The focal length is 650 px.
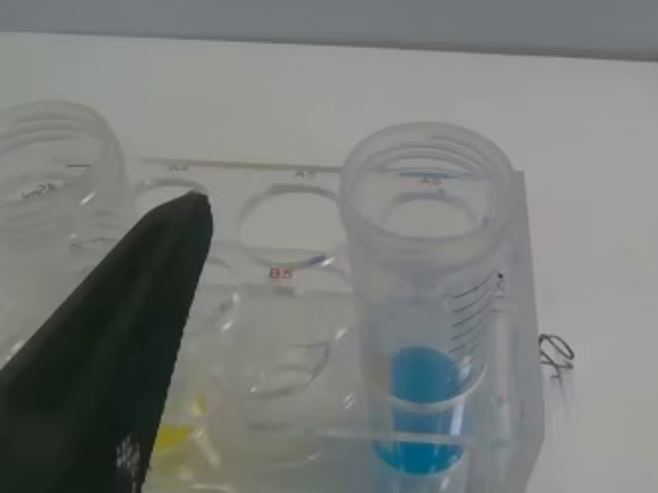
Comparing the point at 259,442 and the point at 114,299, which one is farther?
the point at 259,442

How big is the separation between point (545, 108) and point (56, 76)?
0.258m

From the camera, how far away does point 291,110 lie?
0.328 metres

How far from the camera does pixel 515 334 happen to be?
8.99 inches

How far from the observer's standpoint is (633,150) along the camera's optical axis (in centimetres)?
29.3

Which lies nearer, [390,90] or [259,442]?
[259,442]

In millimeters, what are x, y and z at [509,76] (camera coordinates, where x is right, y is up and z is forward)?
(97, 91, 337)

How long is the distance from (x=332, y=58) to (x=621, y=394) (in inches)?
9.18

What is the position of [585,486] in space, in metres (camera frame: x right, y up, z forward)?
(0.079, -0.074, 0.192)

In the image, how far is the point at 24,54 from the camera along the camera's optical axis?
37.7 centimetres

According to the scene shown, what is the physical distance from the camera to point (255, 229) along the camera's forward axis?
0.903 feet

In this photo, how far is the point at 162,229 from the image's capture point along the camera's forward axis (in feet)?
0.353

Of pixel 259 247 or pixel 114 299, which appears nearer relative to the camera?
pixel 114 299

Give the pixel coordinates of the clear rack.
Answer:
(261, 406)

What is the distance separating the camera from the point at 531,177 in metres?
0.284

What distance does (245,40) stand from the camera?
0.372 m

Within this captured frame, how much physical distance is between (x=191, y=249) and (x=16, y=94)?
28.5 cm

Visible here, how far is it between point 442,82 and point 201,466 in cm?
22.9
